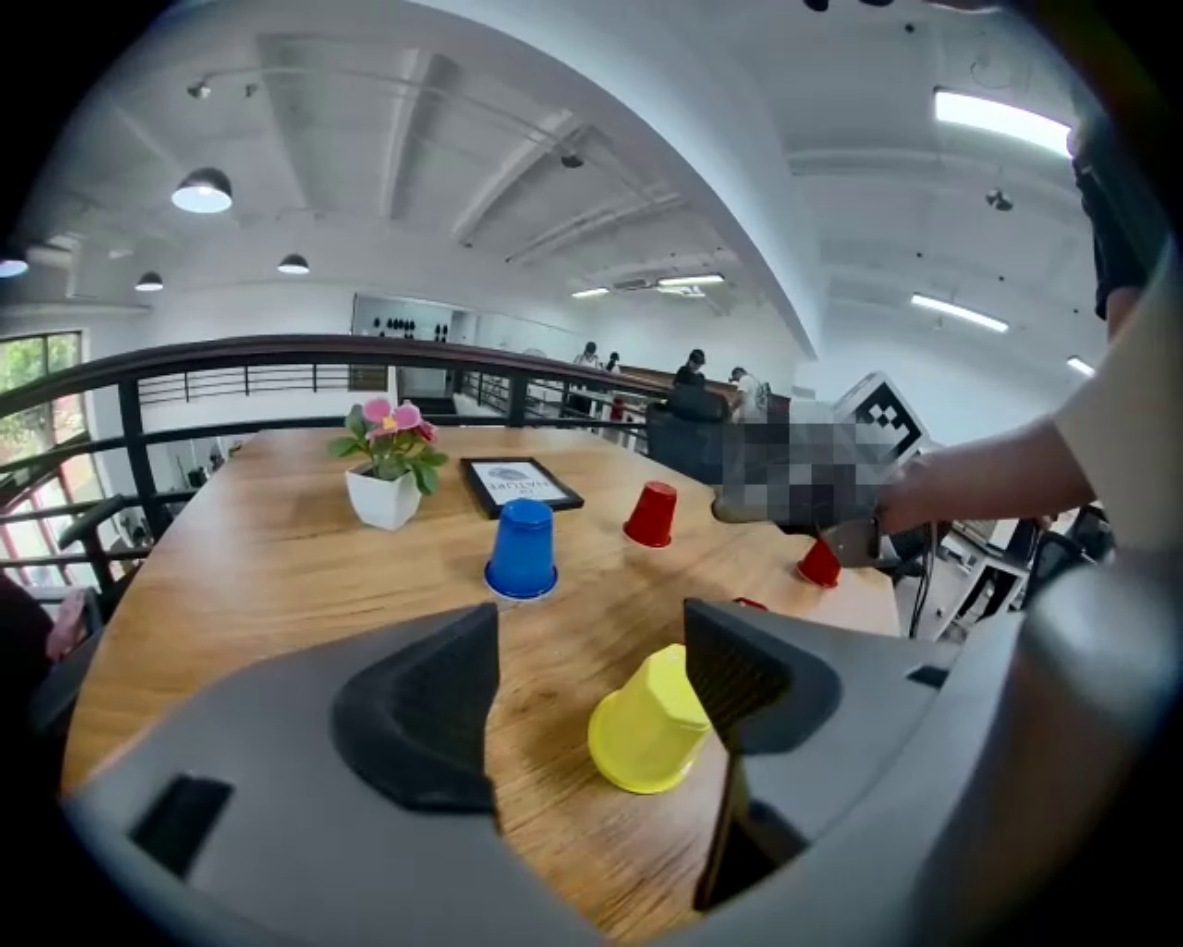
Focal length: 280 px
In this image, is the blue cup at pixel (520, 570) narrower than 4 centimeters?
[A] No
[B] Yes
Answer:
A
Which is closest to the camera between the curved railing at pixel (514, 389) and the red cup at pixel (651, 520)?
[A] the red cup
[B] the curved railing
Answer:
A
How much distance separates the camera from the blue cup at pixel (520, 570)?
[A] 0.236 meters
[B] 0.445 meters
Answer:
A
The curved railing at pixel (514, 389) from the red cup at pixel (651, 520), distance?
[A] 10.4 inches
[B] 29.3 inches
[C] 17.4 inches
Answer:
B
